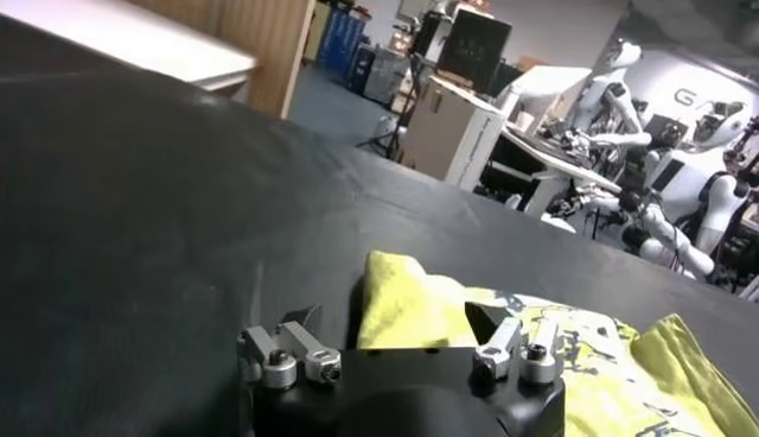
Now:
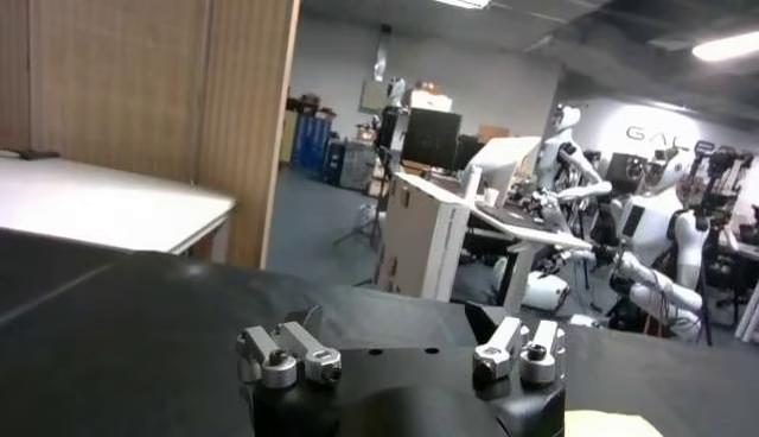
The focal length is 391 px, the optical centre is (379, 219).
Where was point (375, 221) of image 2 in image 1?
[394, 134]
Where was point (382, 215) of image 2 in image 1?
[402, 130]
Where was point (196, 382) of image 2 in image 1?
[200, 189]
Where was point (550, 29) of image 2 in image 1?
out of view
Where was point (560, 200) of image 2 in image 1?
[592, 144]
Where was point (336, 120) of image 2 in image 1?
[370, 23]
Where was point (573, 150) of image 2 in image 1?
[622, 92]
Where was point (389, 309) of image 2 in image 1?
[414, 182]
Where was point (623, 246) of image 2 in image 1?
[651, 196]
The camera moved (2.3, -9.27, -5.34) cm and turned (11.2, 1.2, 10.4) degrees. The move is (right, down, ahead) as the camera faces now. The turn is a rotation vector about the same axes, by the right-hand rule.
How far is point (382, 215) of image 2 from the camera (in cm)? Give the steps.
In image 1: (402, 130)
Lens distortion: small
Without the rotation = (402, 130) rotated by (-11.2, -1.2, -10.4) degrees = (384, 206)
Shift in y = 206 − 215 = -9 px, too small to triangulate
Depth ≈ 394.5 cm
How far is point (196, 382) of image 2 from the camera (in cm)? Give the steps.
In image 1: (200, 189)
Lens distortion: small
Without the rotation = (200, 189) rotated by (-11.2, -1.2, -10.4) degrees = (192, 300)
Shift in y = 300 − 382 = -82 px
Pixels from centre = 300 − 219 = 81 px
Depth = (focal length × move down − pixels from centre × move ahead) / shift = (391 × (-9.27) − 81 × (-5.34)) / (-82) = (-3624.57 − (-432.54)) / (-82) = -3192.03 / (-82) = 38.9 cm
